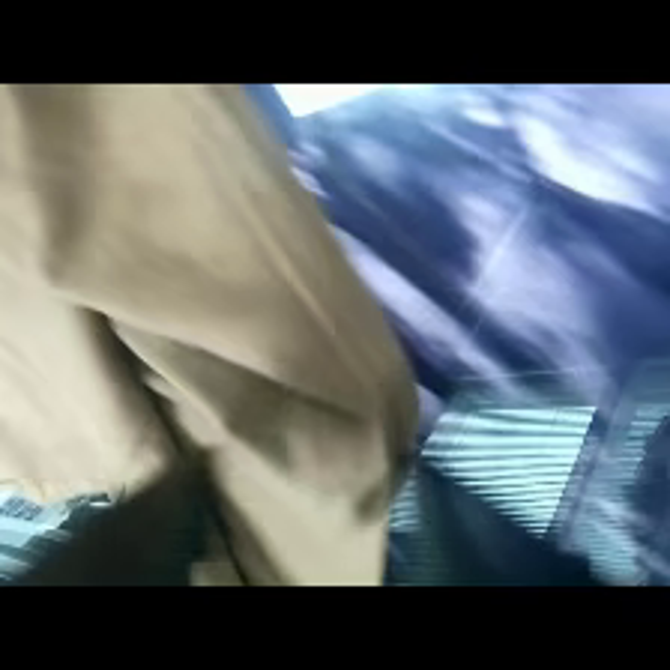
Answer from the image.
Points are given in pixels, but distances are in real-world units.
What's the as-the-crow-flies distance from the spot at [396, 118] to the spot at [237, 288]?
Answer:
61 millimeters.
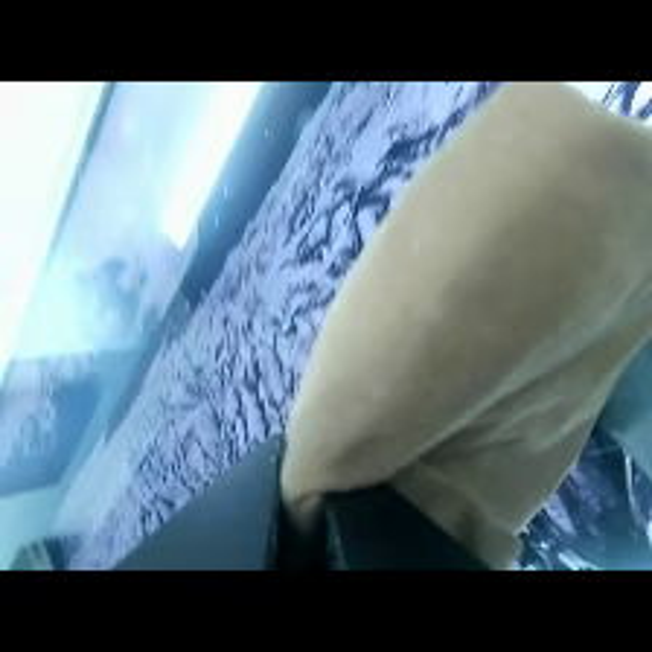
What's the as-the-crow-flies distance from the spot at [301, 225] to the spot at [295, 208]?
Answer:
19 millimeters.
